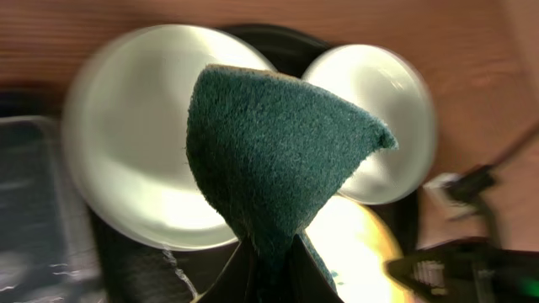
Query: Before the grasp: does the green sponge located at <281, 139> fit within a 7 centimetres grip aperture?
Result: yep
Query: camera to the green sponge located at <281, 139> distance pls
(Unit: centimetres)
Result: 8.3 centimetres
